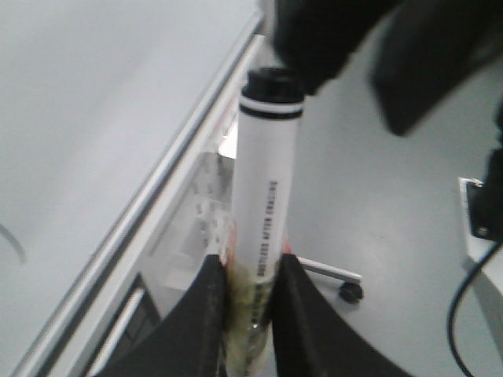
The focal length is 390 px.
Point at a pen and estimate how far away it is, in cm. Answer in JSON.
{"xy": [268, 172], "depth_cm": 8.7}
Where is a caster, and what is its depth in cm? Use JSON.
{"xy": [350, 292], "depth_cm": 105.4}
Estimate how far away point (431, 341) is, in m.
1.01
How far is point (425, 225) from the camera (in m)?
1.24
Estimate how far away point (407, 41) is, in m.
0.08
